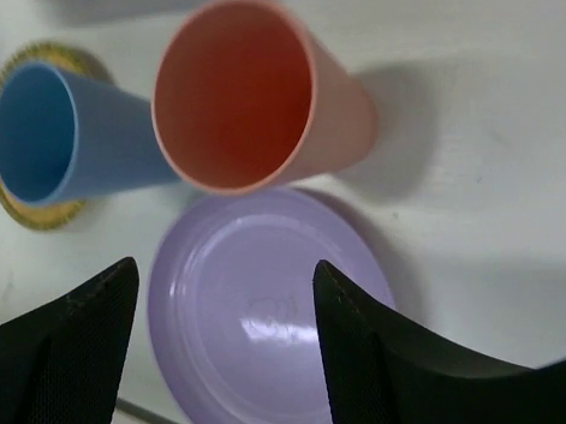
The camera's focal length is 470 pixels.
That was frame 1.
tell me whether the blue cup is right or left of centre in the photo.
Left
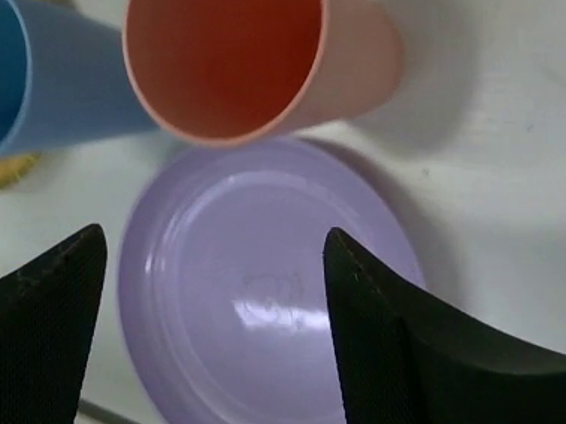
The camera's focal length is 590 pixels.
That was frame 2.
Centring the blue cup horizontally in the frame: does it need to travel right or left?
Right
